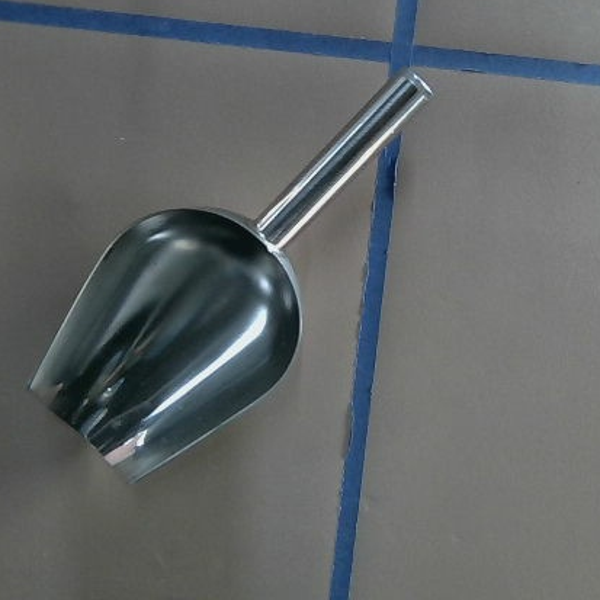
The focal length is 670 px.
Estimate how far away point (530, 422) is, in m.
0.347
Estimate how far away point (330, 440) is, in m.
0.347
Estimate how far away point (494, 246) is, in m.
0.341
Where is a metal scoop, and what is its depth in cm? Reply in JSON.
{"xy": [179, 330], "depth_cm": 31.1}
